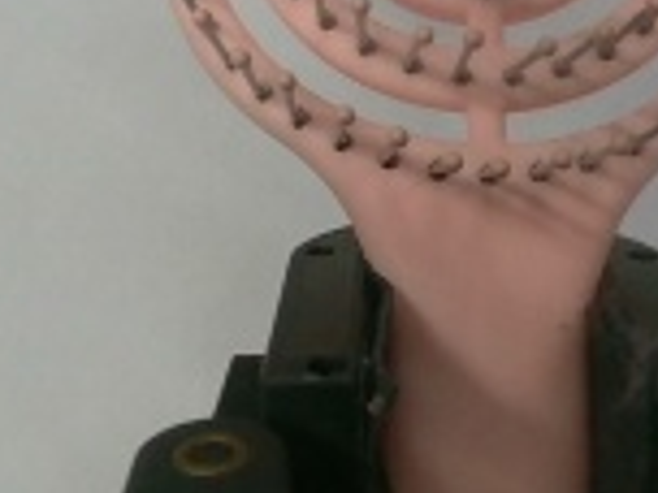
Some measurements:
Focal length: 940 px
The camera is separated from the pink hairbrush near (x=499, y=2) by 79 millimeters.
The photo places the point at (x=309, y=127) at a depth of 81 millimeters.
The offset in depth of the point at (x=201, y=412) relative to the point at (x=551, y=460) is 125 millimeters.
